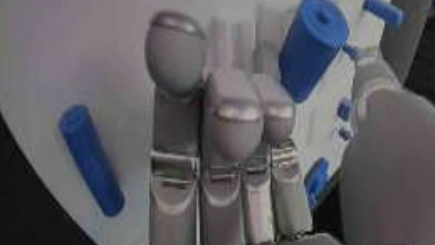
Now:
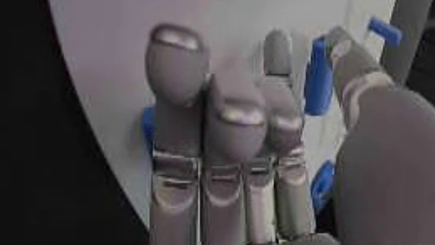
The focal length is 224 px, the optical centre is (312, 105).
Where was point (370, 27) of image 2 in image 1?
[366, 7]
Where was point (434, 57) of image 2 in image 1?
out of view
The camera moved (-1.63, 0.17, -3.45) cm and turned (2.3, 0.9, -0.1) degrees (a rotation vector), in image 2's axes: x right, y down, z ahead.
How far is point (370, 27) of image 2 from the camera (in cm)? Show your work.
Match in image 1: (366, 7)
Lens distortion: too large to triangulate
Depth by eye ≈ 26.3 cm
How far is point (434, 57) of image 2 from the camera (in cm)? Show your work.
Match in image 1: out of view, so can't triangulate
Depth by eye ≈ 212.2 cm
